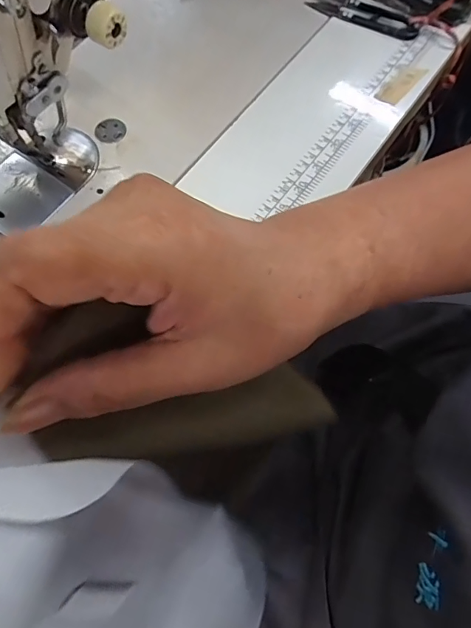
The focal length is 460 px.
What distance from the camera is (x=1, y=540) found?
0.445ft

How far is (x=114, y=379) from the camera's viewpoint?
148 mm

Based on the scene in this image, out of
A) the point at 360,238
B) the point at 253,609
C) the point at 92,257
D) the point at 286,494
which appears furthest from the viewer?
the point at 286,494

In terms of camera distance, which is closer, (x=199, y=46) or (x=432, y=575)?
(x=432, y=575)

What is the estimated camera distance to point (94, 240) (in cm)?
12.0

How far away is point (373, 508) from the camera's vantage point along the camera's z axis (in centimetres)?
30.6

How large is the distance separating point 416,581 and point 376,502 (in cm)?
7.5

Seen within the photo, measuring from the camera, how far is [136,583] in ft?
0.786

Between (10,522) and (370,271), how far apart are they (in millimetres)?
154

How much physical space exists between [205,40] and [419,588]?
0.425m

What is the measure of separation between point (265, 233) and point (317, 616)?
283 millimetres

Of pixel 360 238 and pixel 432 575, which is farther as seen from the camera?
pixel 432 575

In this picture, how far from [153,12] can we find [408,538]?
432 millimetres

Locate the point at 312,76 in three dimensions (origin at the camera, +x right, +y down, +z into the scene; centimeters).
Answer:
(7.0, -21.8, 40.9)

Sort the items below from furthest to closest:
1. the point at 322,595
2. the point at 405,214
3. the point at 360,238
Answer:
the point at 322,595 > the point at 405,214 > the point at 360,238

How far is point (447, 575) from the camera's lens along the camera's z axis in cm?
21.3

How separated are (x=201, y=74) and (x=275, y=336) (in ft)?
1.055

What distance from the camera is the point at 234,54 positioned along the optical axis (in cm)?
39.7

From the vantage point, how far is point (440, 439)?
0.756ft

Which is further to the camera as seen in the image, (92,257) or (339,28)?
(339,28)

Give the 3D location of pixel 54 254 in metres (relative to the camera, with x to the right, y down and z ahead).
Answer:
(-0.046, -0.016, 0.116)

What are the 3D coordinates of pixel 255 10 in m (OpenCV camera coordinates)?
(0.018, -0.283, 0.412)

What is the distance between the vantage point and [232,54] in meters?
0.395
